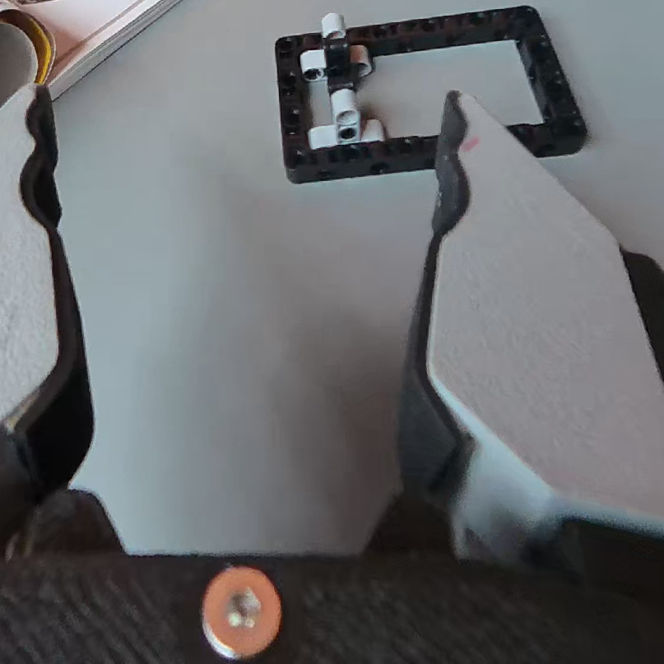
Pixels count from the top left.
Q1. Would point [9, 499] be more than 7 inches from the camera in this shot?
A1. no

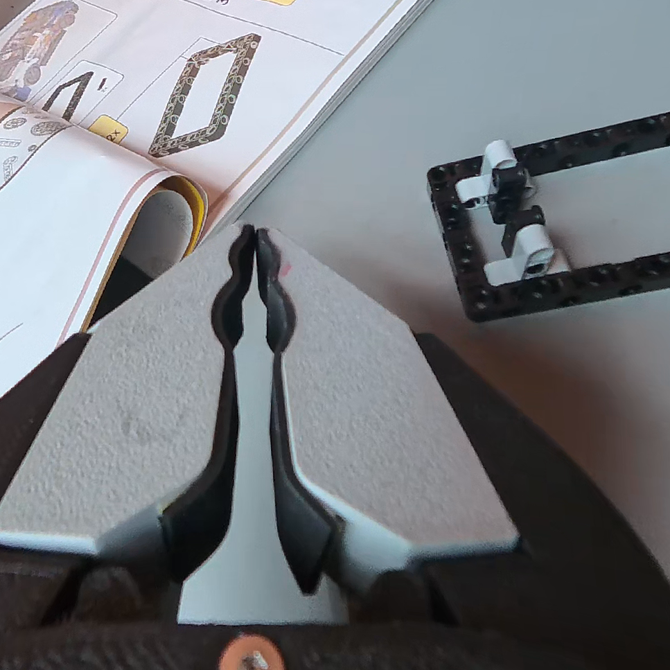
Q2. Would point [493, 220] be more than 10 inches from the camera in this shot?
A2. no

